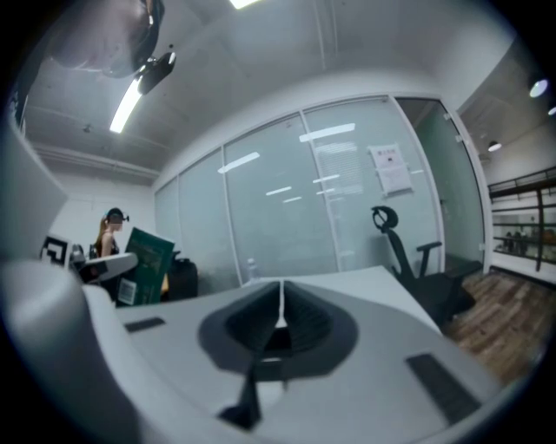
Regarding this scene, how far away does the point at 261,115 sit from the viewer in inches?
55.35

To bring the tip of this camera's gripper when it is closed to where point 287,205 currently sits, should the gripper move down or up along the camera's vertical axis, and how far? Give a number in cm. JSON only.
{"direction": "up", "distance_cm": 19.8}

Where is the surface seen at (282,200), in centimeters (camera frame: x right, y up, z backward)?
(0.9, 19.0, -127.7)

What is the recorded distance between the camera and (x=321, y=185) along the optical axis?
116.0 centimetres

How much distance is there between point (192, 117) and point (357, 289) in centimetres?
333.2

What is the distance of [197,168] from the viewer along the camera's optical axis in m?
1.736

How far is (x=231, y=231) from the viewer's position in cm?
146.5

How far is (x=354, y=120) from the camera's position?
41.08 inches

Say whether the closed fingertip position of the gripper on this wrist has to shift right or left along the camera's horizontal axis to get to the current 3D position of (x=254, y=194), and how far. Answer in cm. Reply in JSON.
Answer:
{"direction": "left", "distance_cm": 29.5}

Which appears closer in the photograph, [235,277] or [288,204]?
[288,204]

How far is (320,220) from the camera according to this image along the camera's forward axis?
3.799ft

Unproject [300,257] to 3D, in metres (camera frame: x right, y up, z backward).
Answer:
(0.174, -0.365, -1.210)

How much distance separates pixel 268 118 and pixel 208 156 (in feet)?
3.312

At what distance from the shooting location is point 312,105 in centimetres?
116.0

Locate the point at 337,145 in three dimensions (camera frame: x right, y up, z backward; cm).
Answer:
(53.8, 72.5, -110.8)

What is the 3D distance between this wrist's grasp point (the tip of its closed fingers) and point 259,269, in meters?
1.354

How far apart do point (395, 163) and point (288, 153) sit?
105.1 cm

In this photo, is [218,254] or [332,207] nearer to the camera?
[332,207]

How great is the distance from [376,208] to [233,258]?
1498mm

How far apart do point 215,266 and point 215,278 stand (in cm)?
17.9

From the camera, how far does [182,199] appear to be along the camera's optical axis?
1.844 m

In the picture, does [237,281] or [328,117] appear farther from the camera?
[237,281]

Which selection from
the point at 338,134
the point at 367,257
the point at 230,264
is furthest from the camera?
the point at 230,264

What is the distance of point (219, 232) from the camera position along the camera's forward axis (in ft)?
5.041

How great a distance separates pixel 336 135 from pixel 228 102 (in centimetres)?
178.7

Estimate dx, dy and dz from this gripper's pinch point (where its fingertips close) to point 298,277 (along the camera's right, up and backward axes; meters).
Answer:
(0.128, -0.374, -0.800)

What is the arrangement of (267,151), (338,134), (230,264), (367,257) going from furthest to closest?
(230,264) > (267,151) > (338,134) > (367,257)
